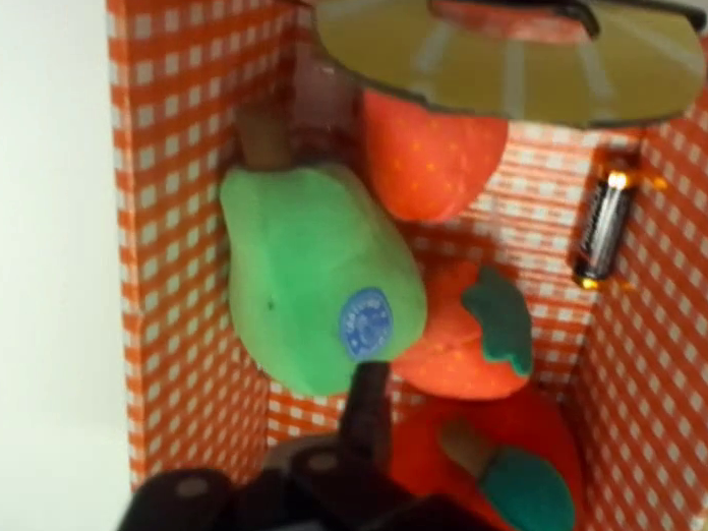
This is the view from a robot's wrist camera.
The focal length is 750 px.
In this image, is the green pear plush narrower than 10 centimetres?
yes
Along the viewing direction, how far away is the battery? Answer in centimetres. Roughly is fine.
That's 26 centimetres.
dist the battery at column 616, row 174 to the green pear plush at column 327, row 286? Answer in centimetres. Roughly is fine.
My estimate is 11 centimetres.
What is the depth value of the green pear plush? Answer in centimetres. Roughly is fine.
The camera is 22 centimetres from the green pear plush.
